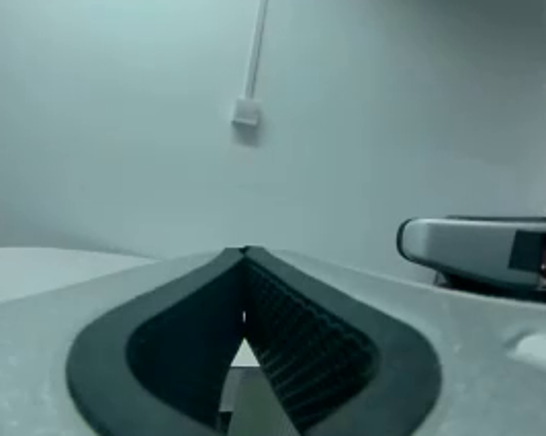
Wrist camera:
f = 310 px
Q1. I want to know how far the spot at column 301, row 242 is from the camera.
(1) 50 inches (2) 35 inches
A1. 1

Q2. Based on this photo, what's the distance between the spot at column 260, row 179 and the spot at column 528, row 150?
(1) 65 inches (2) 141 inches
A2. 1

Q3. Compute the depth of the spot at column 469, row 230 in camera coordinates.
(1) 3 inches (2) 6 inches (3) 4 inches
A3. 2

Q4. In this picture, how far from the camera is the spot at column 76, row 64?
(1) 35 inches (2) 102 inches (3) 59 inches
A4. 1

